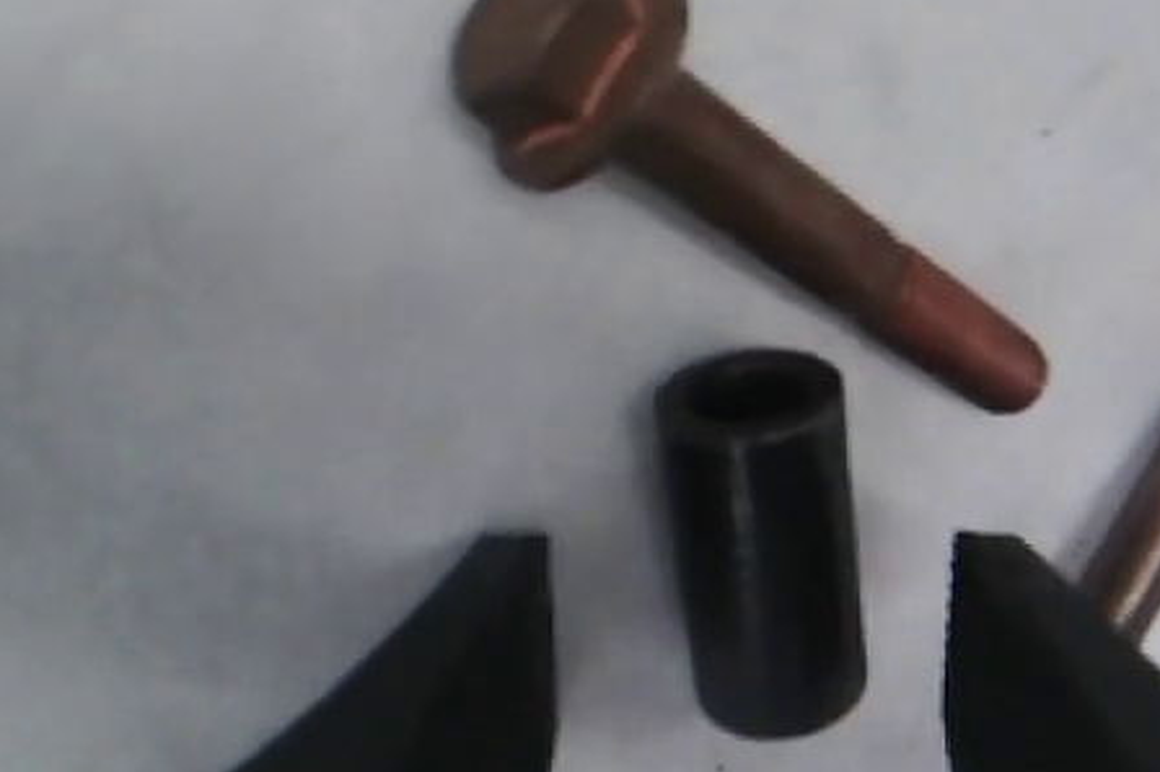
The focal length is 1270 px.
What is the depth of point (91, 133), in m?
0.092
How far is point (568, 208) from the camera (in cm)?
11.1
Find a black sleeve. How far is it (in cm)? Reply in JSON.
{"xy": [762, 542], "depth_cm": 11.1}
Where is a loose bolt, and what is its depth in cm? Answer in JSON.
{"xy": [736, 177], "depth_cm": 10.4}
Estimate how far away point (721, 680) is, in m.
0.118
